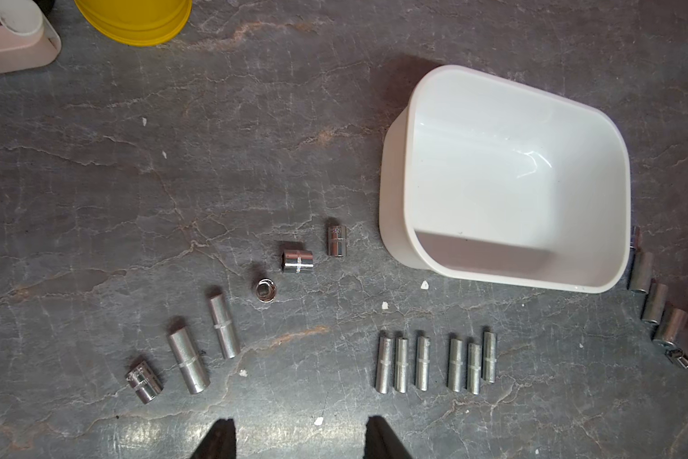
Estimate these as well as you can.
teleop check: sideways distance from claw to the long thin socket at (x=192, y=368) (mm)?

left by 83

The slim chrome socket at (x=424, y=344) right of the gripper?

yes

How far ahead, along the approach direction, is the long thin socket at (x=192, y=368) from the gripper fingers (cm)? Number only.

11.2

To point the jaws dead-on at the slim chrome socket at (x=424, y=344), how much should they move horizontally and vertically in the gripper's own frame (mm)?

right by 123, down by 116

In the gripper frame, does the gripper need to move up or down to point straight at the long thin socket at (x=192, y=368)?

down

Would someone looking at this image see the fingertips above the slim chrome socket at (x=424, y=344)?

no

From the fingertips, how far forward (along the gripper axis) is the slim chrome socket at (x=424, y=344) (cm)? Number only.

17.0

